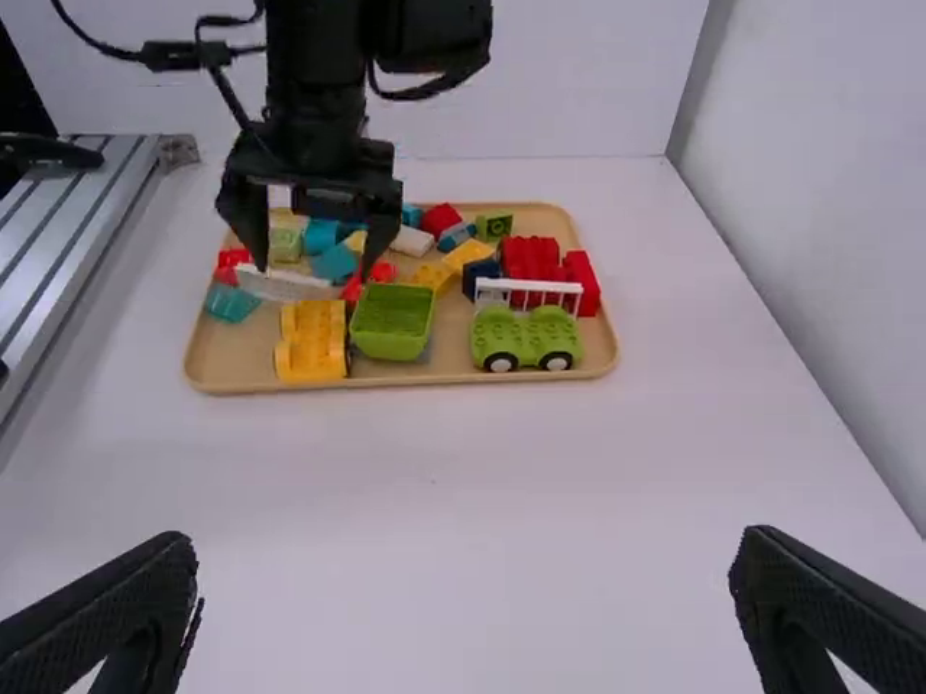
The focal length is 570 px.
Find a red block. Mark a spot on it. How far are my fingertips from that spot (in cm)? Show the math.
Where the fingertips would meet: pixel (468, 561), depth ~ 9.5 cm
Red block: pixel (439, 217), depth ~ 61.5 cm
Ahead = object depth - fingertip depth = 61.5 - 9.5 = 52.0 cm
Right of the fingertips ~ -2.9 cm
Down from the fingertips ~ -18.2 cm
Straight-line distance = sqrt(ahead**2 + right**2 + down**2) = sqrt(52.0**2 + (-2.9)**2 + (-18.2)**2) = 55.2 cm
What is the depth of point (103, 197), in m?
0.610
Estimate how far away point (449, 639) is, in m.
0.348
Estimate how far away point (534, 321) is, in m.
0.508
